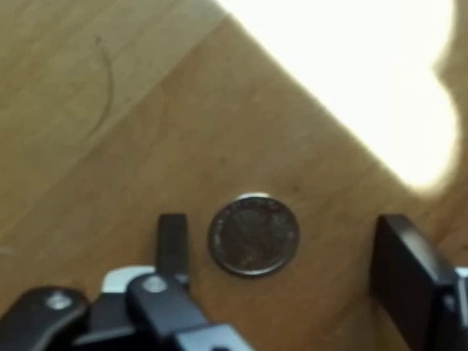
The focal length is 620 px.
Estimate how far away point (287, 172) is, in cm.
16.1
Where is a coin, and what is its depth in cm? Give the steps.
Pixel: (255, 225)
Endpoints: (223, 267), (285, 205)
Apparent span = sqrt((285 - 223)^2 + (267 - 205)^2) = 88 px
Real span ≈ 2.4 cm
Distance = focal length * real span / apparent span = 620 * 2.4 / 88 = 16.9 cm
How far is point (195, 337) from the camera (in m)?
0.099
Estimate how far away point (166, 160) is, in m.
0.160
